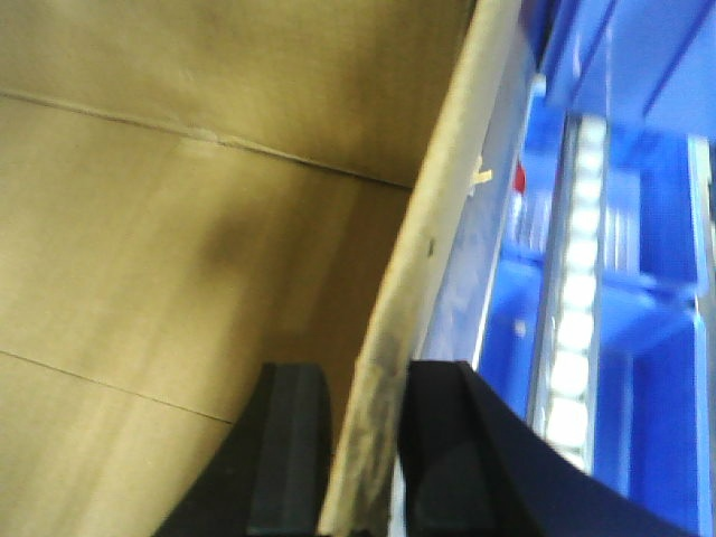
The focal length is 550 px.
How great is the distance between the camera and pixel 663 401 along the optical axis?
87.1 centimetres

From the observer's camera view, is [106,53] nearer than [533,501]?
No

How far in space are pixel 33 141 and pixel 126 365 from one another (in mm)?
163

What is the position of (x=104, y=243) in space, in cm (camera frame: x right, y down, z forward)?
(-14.3, -0.4, 31.4)

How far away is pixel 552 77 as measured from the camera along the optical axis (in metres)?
0.485

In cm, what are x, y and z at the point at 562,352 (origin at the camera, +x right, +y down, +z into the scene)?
(14.9, 7.5, 40.7)

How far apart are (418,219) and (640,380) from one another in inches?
36.37

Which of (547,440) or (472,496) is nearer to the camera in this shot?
(472,496)

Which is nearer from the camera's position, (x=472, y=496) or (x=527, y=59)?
(x=472, y=496)

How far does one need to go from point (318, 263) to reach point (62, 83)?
0.639 feet

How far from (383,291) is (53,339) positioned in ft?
0.825

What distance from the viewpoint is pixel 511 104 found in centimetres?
44.4

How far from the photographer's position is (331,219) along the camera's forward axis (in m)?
0.315

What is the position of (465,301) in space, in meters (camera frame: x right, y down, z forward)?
(0.070, 0.033, 0.358)

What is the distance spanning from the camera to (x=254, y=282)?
0.300 metres

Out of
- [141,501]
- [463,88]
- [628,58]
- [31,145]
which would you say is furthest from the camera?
[628,58]

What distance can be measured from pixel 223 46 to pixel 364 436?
9.08 inches

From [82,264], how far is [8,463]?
0.342 feet

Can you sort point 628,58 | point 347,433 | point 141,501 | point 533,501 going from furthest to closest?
1. point 628,58
2. point 141,501
3. point 347,433
4. point 533,501

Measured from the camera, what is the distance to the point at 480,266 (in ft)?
1.286

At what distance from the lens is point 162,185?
326mm

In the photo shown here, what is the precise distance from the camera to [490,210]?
0.403 meters

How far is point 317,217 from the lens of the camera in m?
0.316
